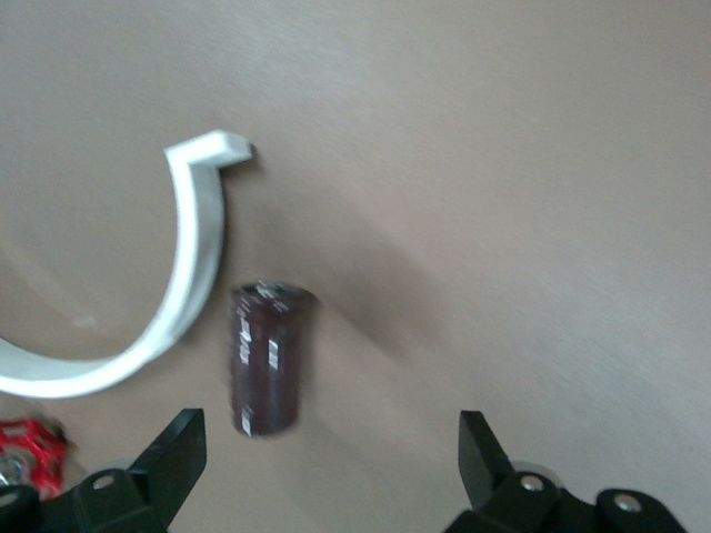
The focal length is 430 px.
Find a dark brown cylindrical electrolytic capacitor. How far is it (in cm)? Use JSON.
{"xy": [268, 310], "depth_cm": 16.8}
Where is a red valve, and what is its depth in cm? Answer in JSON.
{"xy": [33, 450], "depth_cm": 20.8}
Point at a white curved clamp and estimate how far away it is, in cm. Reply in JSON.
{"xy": [28, 374], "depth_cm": 19.9}
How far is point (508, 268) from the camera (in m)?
0.185
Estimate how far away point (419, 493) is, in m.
0.208
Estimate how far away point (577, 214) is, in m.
0.178
